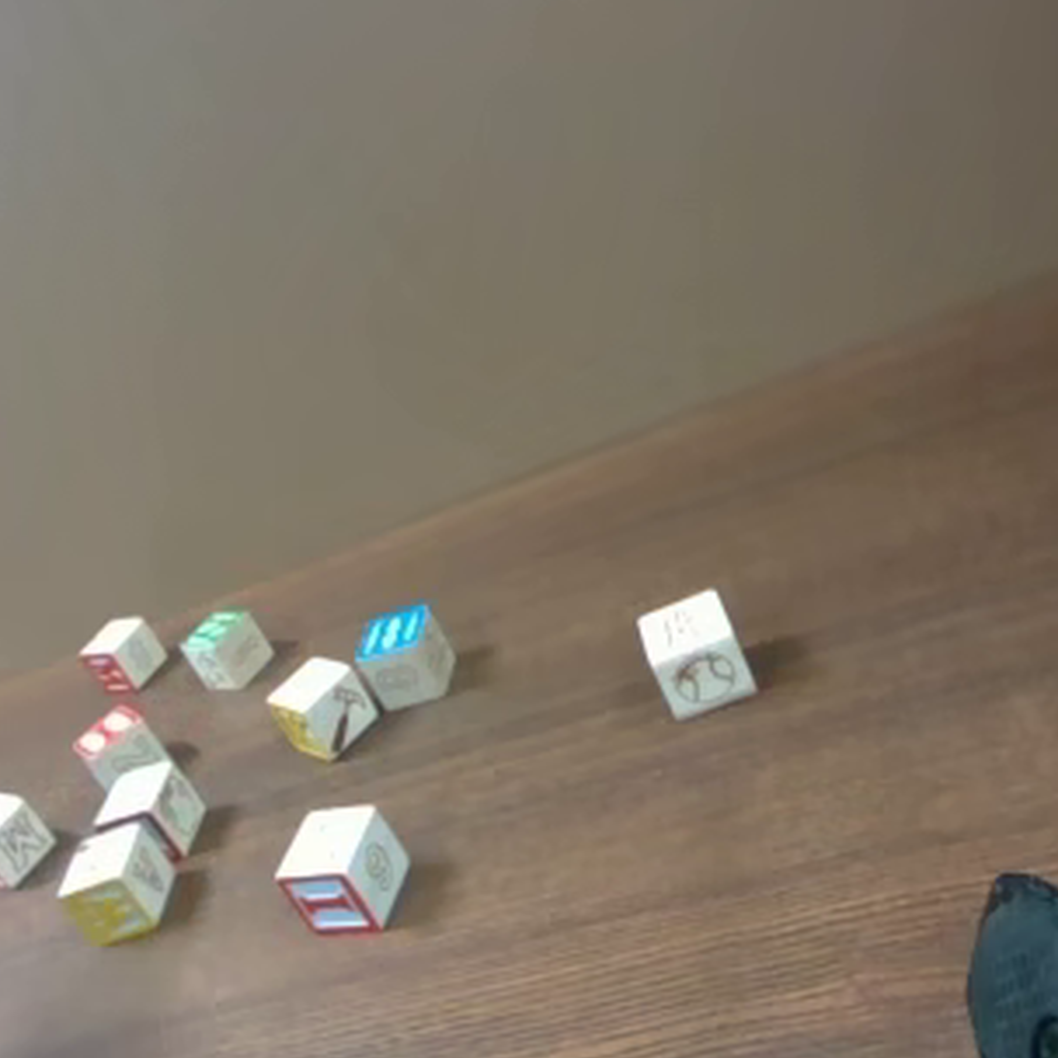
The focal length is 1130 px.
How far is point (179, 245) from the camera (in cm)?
60.4
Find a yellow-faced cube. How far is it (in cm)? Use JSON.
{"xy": [116, 882], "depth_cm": 42.3}
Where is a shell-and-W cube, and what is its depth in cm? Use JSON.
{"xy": [224, 649], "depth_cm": 56.9}
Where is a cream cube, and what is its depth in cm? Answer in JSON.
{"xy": [342, 875], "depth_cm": 36.5}
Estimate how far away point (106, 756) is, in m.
0.520
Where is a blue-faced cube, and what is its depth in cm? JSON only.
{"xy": [405, 656], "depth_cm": 47.4}
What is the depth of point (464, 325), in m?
0.608
